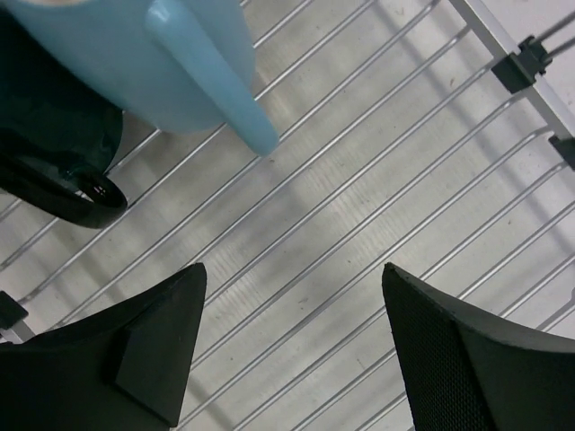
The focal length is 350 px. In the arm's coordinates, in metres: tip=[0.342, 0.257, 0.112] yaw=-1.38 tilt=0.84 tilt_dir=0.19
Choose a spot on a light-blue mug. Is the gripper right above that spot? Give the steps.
Light-blue mug: at (172, 62)
Where the gripper would land: (292, 241)
Offset right in the picture ≈ -0.043 m
Offset up in the picture ≈ 0.076 m
Picture right, in the arm's axes = (cos(yaw), sin(yaw)) = (cos(-1.38), sin(-1.38)) = (0.190, -0.982)
Picture up, in the arm's axes = (-sin(yaw), cos(yaw)) = (0.982, 0.190)
Move = offset right × picture right + offset up × picture up = -0.043 × (0.190, -0.982) + 0.076 × (0.982, 0.190) = (0.066, 0.057) m
Goal = tip + move = (0.342, 0.257) + (0.066, 0.057) = (0.408, 0.314) m
Distance to move = √(0.066² + 0.057²) = 0.087 m
Lined up (within 0.02 m)? 0.087 ≥ 0.02, so no
